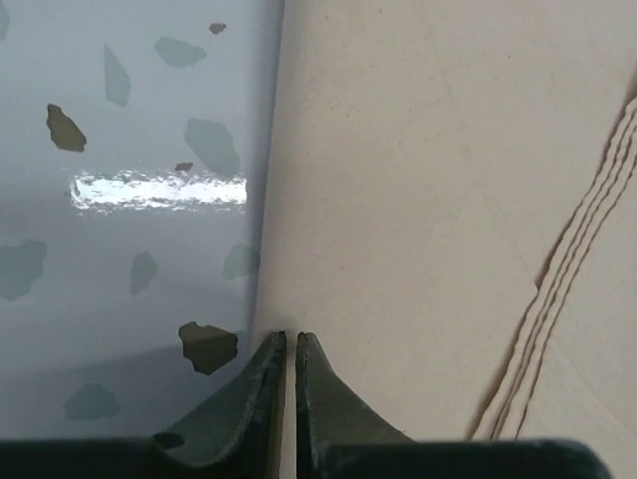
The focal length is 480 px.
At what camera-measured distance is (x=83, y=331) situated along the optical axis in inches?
4.88

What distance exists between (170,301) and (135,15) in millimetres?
77

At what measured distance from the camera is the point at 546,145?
22.1 centimetres

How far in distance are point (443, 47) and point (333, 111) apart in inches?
2.31

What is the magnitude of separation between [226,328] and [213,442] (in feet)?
0.252

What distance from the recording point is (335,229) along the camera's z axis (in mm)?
164

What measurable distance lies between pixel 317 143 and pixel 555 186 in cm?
12.9

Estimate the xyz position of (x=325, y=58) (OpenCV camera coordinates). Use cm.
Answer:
(0.2, -5.9, 16.0)

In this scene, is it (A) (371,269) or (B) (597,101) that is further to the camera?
(B) (597,101)

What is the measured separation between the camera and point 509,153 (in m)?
0.208

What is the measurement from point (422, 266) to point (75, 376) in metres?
0.123

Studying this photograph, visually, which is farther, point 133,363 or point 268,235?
point 268,235

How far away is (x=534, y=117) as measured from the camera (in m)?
0.216

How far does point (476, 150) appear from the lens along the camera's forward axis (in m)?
0.197

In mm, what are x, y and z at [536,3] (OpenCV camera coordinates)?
(97, -105, 216)

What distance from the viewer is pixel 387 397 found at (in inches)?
7.01

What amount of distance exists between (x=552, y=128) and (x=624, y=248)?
85 mm

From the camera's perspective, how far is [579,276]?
23.5cm

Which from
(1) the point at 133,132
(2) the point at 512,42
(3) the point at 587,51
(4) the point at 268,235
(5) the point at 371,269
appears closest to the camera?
(1) the point at 133,132

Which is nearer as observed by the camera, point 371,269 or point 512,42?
point 371,269

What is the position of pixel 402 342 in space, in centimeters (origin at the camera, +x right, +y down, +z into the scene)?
(3.2, 3.9, 18.1)

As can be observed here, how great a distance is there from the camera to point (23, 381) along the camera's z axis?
117mm

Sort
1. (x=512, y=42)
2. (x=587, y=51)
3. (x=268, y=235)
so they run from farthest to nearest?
(x=587, y=51), (x=512, y=42), (x=268, y=235)
